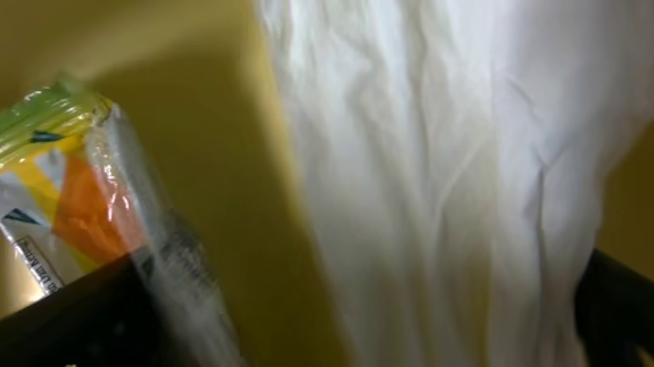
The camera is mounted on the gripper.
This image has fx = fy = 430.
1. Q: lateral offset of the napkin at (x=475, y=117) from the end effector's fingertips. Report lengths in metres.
right 0.026 m
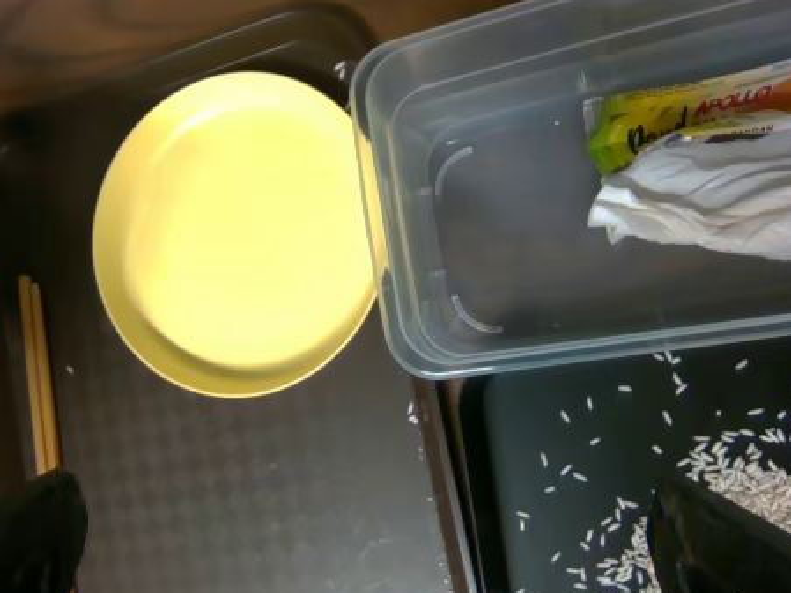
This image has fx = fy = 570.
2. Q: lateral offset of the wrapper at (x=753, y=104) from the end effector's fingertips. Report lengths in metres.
right 0.178 m
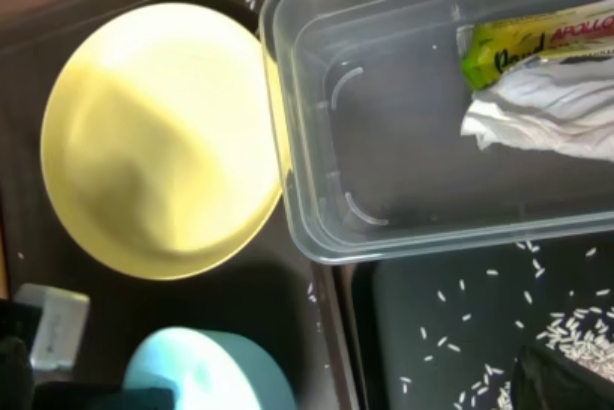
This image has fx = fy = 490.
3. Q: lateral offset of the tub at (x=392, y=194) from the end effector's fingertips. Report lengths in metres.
right 0.077 m
